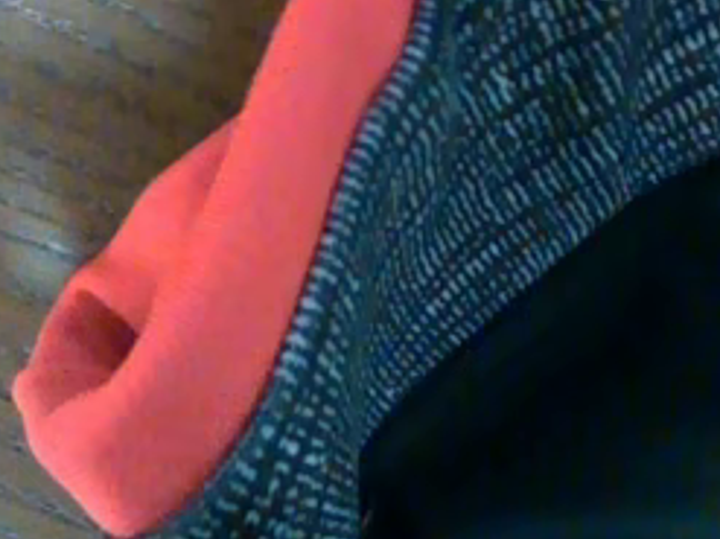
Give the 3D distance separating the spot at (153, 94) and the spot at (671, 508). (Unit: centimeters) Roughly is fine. Around 7 cm, point to point.
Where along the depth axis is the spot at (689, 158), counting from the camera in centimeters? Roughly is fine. 9 cm, roughly.
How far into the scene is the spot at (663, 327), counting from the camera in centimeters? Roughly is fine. The spot at (663, 327) sits about 10 cm away.
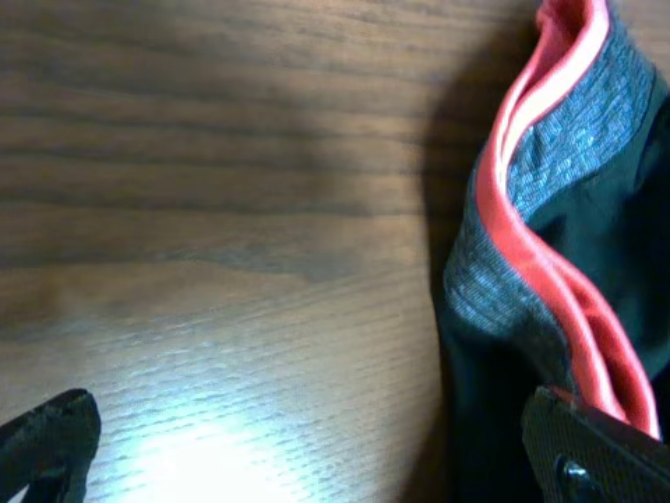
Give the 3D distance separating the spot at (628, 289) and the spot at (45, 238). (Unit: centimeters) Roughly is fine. Around 19 cm, point to point.
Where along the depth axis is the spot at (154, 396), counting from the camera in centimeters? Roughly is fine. 13 cm, roughly.
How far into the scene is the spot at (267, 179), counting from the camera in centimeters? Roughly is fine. The spot at (267, 179) sits about 14 cm away.
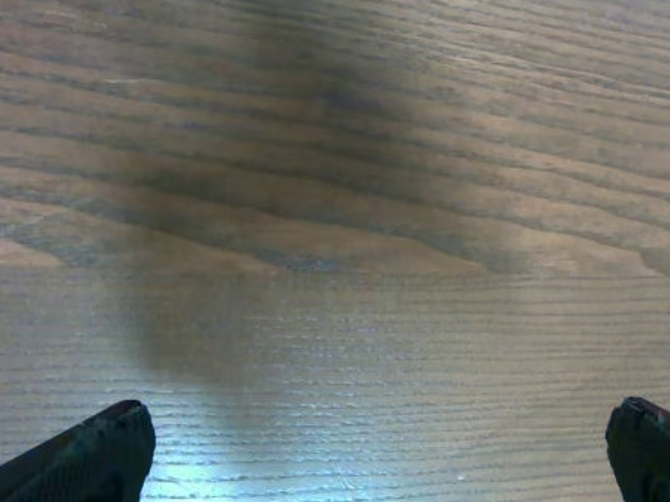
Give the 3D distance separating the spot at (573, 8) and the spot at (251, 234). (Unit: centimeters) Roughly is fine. Around 19 cm, point to point.
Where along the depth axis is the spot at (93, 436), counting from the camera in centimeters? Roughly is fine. 8 cm, roughly.
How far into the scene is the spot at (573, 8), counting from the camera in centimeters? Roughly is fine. The spot at (573, 8) sits about 22 cm away.
